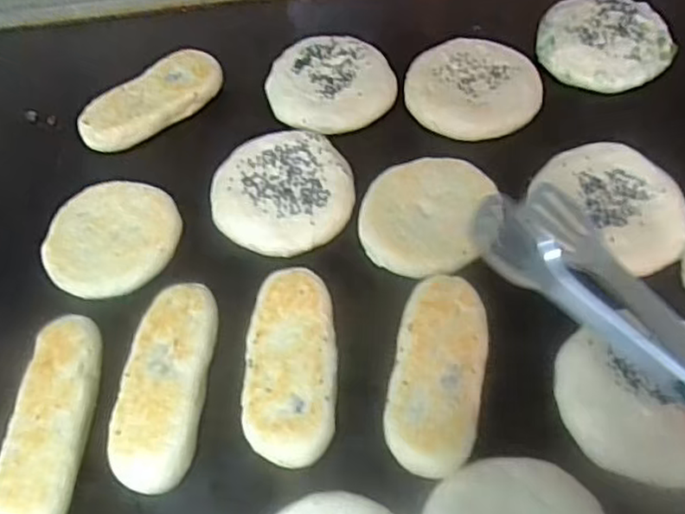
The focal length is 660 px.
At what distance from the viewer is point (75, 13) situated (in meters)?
0.765

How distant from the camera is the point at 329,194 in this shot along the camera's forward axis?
571 millimetres

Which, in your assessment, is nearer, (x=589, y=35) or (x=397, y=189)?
(x=397, y=189)

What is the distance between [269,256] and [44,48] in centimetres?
39.9

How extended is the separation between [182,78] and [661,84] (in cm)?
46.6

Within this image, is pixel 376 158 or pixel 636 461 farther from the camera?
pixel 376 158

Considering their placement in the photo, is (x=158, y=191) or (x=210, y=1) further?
(x=210, y=1)

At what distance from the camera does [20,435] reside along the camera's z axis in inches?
17.83

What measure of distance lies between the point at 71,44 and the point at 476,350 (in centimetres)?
55.9

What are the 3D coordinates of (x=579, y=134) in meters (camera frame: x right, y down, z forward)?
(0.220, -0.114, 0.618)

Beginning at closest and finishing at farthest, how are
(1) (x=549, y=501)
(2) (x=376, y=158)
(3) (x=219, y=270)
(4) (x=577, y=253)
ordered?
(1) (x=549, y=501) → (4) (x=577, y=253) → (3) (x=219, y=270) → (2) (x=376, y=158)

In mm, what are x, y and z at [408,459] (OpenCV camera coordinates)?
(44, 133, 438)

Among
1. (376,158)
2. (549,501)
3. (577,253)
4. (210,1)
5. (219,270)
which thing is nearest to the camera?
(549,501)

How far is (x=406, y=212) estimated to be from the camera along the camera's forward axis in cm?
55.5

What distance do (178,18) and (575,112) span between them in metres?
0.442

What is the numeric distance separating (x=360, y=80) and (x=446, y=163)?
0.132 metres

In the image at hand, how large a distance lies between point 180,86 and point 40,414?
337 mm

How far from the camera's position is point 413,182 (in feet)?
1.874

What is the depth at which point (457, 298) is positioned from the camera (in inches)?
19.43

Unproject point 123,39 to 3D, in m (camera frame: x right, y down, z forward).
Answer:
(-0.240, -0.239, 0.728)

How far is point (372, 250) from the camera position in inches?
21.21

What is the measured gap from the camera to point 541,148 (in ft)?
1.989

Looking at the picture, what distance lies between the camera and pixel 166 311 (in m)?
0.503
